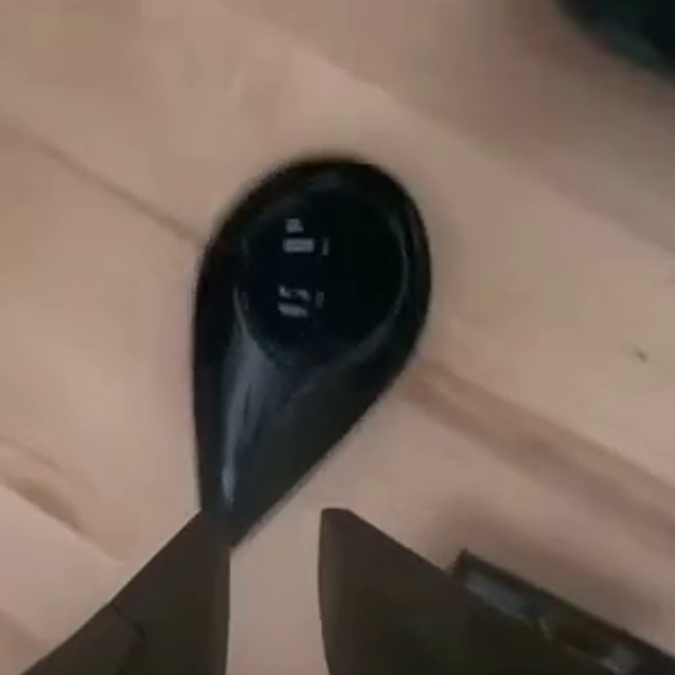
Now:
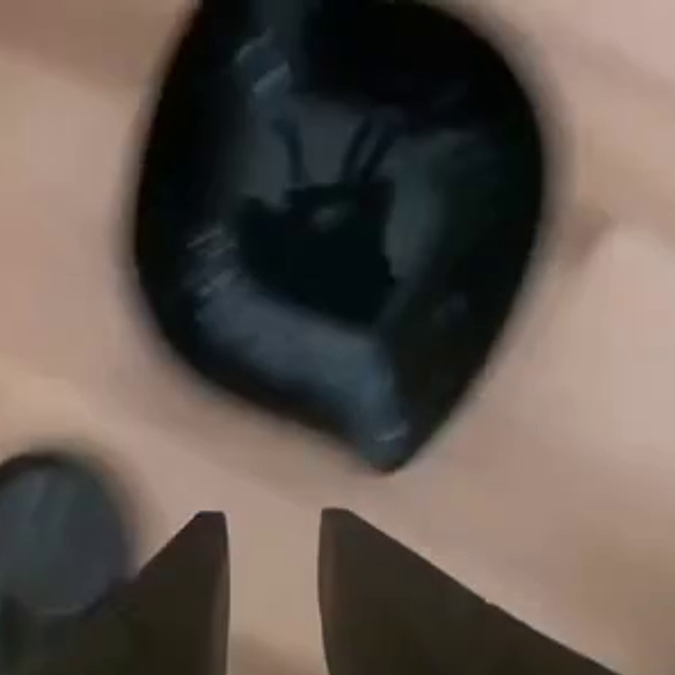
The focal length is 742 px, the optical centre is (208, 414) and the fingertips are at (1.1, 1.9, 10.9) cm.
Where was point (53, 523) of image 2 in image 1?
[322, 255]
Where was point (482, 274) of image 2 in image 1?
out of view
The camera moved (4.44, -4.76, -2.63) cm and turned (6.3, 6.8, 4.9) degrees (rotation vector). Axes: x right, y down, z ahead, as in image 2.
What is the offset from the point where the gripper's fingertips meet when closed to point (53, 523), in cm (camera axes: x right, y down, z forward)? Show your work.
Same point in image 1: (322, 255)
Lens distortion: small
With the camera's turn undone = (322, 255) rotated by (-6.3, -6.8, -4.9) degrees = (222, 335)
Parallax in y = 335 − 523 = -188 px
Pixels from centre = 335 − 414 = -79 px
Depth = (focal length × move down − pixels from centre × move ahead) / parallax = (742 × (-4.76) − (-79) × (-2.63)) / (-188) = (-3531.92 − 207.77) / (-188) = -3739.69 / (-188) = 19.9 cm
Right of the camera = (x − centre x) × depth / focal length = (53 − 208) × 19.9 / 742 = -4.2 cm
Down from the camera = (y − centre y) × depth / focal length = (523 − 414) × 19.9 / 742 = 2.9 cm
Offset = (right, down, depth) − fingertips = (-4.2, 2.9, 19.9) − (1.1, 1.9, 10.9) = (-5.3, 1.0, 9.0) cm
If I closed now, would that point be between the fingertips? no
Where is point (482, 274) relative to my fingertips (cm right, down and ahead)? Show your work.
Same point in image 1: out of view, so can't triangulate
Estimated depth ≈ 16.2 cm
Right of the camera = (x − centre x) × depth / focal length = (482 − 208) × 16.2 / 742 = 6.0 cm
Down from the camera = (y − centre y) × depth / focal length = (274 − 414) × 16.2 / 742 = -3.1 cm
Offset = (right, down, depth) − fingertips = (6.0, -3.1, 16.2) − (1.1, 1.9, 10.9) = (4.9, -5.0, 5.3) cm
If I closed now, would that point be between the fingertips? no
